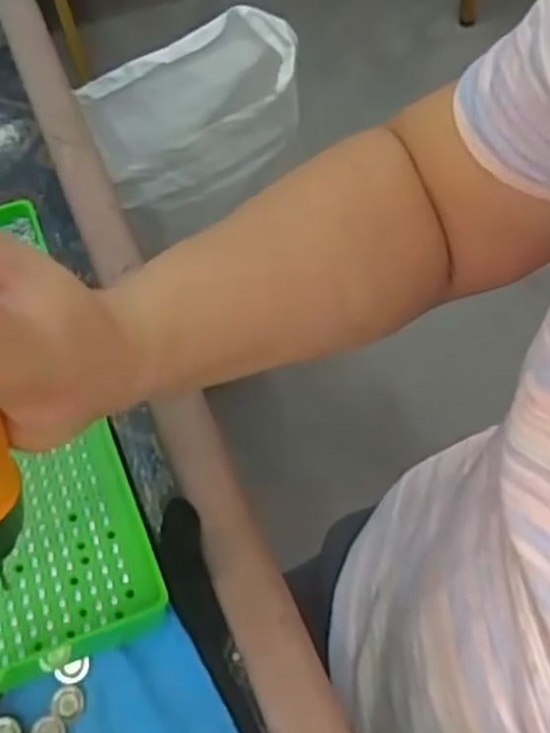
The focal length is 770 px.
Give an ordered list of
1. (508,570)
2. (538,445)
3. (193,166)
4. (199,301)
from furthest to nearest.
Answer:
(193,166) → (508,570) → (538,445) → (199,301)

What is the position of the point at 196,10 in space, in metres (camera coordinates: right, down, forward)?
(-0.237, -1.075, 2.225)

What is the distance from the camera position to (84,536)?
352 millimetres

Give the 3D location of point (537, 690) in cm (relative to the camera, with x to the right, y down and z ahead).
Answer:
(9.7, 12.0, 31.3)

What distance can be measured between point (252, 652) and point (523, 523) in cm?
12.3

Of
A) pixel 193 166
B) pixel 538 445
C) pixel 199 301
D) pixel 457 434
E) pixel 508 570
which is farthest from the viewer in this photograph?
pixel 457 434

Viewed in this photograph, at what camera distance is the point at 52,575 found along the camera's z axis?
341mm

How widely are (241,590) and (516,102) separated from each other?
0.755 feet

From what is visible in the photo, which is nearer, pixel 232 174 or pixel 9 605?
pixel 9 605

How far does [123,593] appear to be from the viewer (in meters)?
0.340

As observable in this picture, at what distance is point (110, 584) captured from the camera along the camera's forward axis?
13.47 inches

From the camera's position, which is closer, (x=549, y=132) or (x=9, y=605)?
(x=549, y=132)

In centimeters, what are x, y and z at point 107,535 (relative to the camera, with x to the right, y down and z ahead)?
(-7.7, 7.5, 35.4)

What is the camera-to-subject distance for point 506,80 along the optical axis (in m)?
0.300

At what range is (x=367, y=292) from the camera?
12.72 inches

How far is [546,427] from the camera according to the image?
1.010 ft

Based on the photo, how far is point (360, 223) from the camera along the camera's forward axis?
12.40 inches

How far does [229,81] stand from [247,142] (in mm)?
96

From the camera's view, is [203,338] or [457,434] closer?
[203,338]

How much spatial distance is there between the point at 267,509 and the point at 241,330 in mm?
777

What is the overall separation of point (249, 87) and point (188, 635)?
0.574 meters

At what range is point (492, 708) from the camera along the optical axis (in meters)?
0.332

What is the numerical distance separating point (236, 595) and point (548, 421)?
0.150 metres
